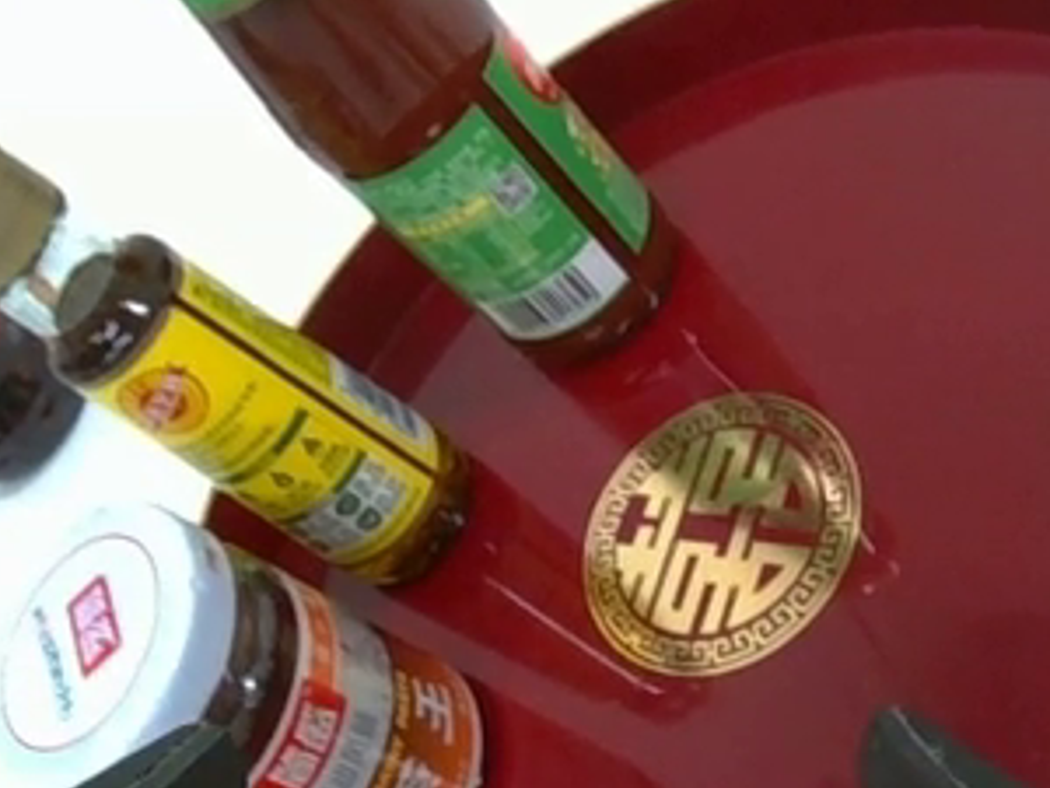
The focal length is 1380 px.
Would a 7.9 cm slot accommodate the yellow label at 232,390 widthwise? Answer yes or no.
Yes.
How far away from the viewer does the yellow label at 232,390 sit in cm?
30.0
